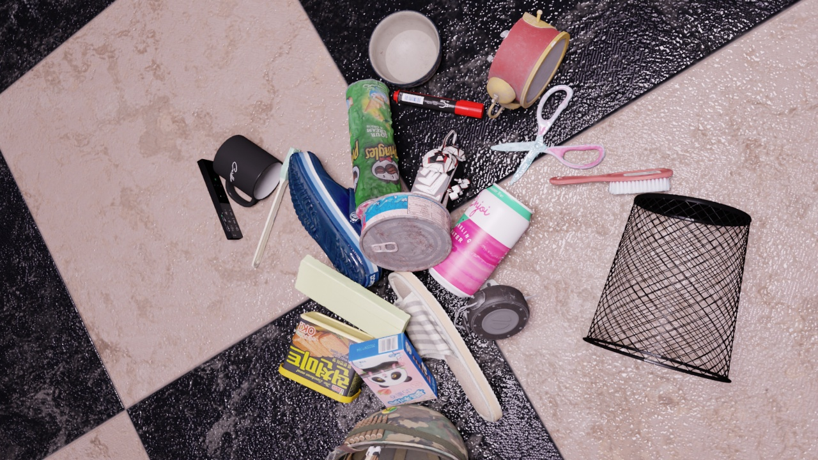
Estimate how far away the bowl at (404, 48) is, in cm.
92.4
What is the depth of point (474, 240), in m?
0.837
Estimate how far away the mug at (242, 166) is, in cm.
99.1
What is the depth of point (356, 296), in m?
0.886
